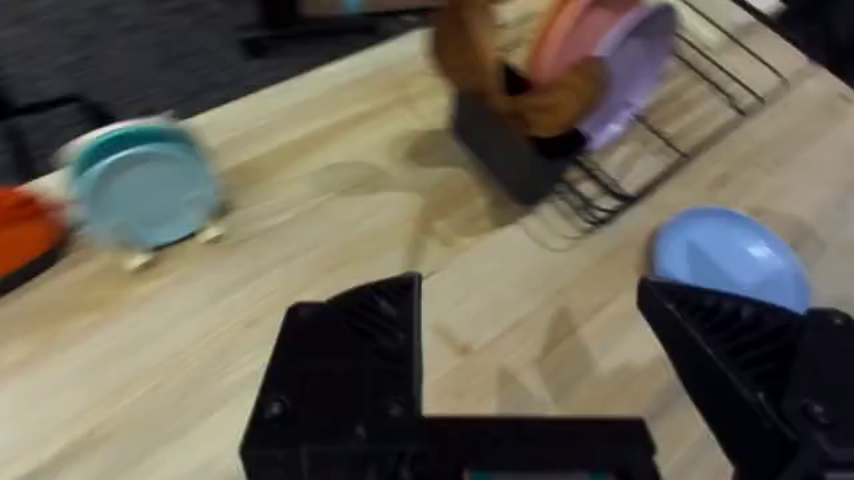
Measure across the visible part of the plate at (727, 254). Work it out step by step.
Physical size ≈ 17.8 cm
Edge pixels: (654, 233), (807, 271)
Apparent size = √((807 − 654)² + (271 − 233)²) = 158 px
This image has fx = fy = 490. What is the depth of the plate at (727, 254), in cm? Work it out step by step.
Distance from the camera = focal length × physical size ÷ apparent size = 490 × 17.8 ÷ 158 = 55.2 cm
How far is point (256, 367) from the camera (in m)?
0.447
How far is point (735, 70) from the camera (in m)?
0.731
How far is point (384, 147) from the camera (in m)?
0.583
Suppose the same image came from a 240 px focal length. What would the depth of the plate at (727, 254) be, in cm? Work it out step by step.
Distance from the camera = focal length × physical size ÷ apparent size = 240 × 17.8 ÷ 158 = 27.0 cm
